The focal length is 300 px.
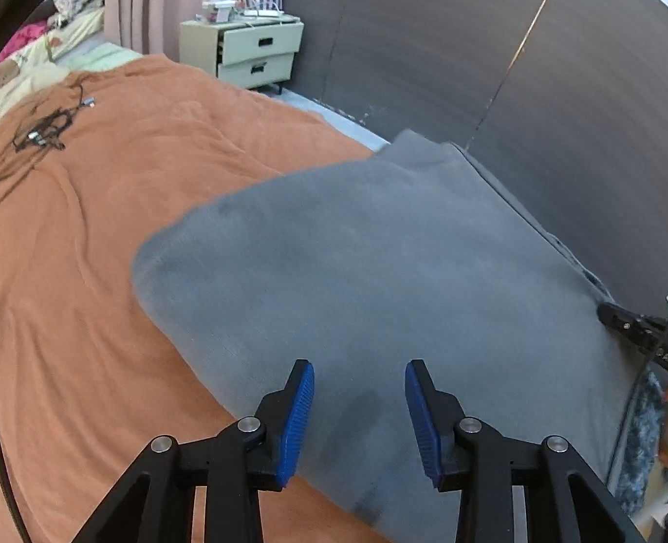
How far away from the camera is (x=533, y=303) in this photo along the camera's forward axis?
7.11 inches

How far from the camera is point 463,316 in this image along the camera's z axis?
16.5 centimetres

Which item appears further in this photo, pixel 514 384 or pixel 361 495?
pixel 514 384

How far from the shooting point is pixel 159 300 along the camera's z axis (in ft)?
0.472

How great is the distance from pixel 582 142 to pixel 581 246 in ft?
1.318

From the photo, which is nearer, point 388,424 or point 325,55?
point 388,424

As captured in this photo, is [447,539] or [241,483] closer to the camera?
[241,483]

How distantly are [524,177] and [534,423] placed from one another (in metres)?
1.018

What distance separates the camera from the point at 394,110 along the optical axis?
41.50 inches

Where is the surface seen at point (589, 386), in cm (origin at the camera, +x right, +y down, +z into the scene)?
(19.4, 8.5, 15.2)

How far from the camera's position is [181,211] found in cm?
23.7

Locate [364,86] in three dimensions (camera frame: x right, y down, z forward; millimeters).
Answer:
(112, -767, 1062)

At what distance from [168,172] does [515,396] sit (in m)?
0.352

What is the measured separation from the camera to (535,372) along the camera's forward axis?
15.3 cm

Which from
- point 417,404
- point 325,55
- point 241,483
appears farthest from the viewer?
point 325,55

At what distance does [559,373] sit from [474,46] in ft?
3.373

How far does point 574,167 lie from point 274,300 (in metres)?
1.065

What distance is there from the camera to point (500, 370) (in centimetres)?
15.0

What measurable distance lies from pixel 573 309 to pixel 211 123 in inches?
16.99

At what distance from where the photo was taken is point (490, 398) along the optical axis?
0.464ft

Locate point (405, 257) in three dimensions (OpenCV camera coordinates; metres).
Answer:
(0.044, -0.009, 0.182)

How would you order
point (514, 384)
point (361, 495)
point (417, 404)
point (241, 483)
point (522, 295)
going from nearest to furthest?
point (241, 483) → point (417, 404) → point (361, 495) → point (514, 384) → point (522, 295)

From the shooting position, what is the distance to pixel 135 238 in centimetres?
21.3
